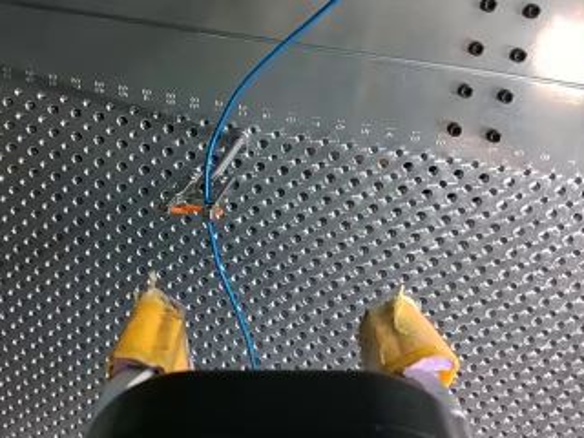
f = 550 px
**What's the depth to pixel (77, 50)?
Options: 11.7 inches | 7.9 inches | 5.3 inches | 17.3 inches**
17.3 inches

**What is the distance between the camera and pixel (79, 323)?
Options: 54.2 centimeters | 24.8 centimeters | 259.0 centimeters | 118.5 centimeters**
54.2 centimeters

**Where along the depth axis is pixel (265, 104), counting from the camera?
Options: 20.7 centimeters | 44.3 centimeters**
44.3 centimeters

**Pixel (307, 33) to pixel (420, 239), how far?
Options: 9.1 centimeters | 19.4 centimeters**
19.4 centimeters

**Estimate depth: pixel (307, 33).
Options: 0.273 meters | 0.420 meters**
0.420 meters

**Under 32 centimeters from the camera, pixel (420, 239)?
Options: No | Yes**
No

